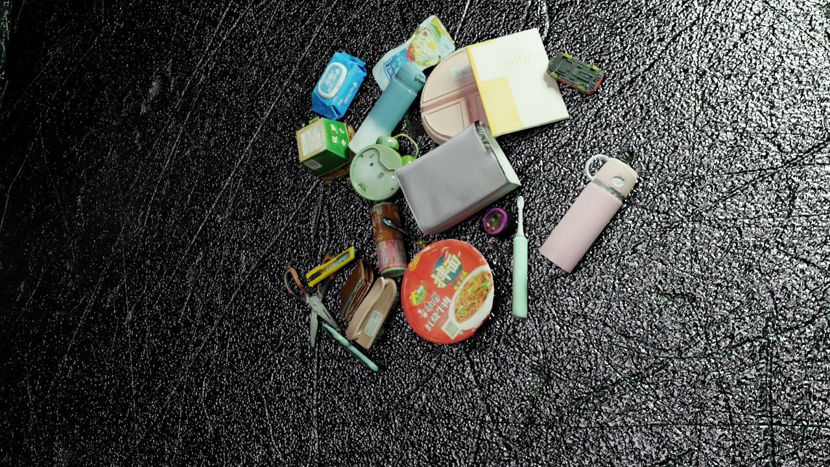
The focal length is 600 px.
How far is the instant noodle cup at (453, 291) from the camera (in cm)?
110.7
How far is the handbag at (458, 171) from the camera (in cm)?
112.8
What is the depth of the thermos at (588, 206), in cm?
99.8
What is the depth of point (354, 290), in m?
1.198
